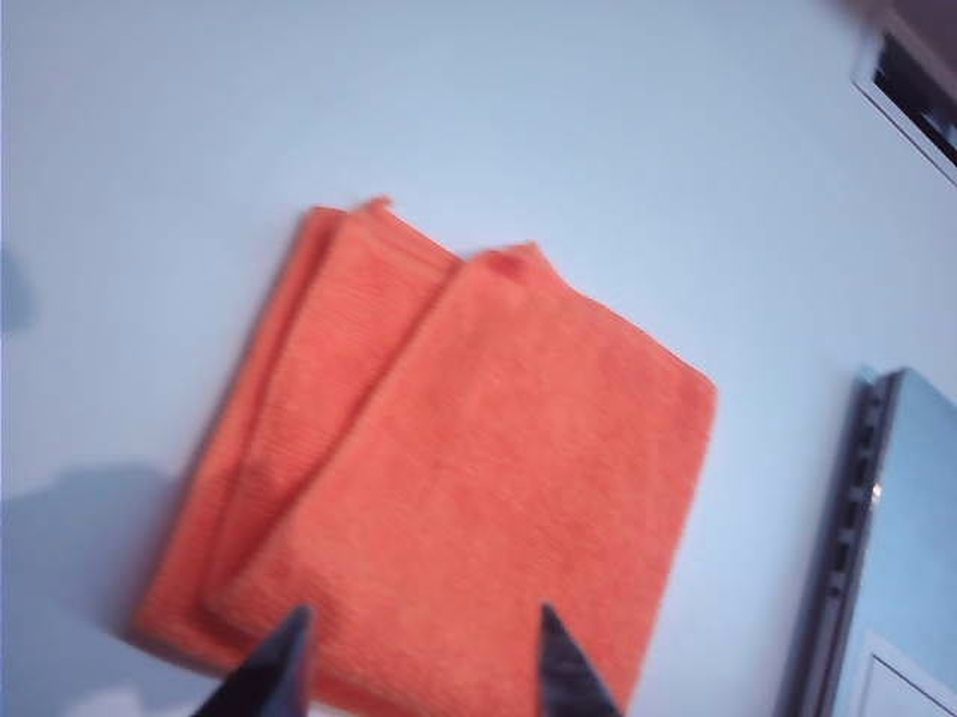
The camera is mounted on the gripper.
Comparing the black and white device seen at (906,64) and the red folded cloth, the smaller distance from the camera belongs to the red folded cloth.
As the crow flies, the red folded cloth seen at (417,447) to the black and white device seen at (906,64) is 0.45 metres.
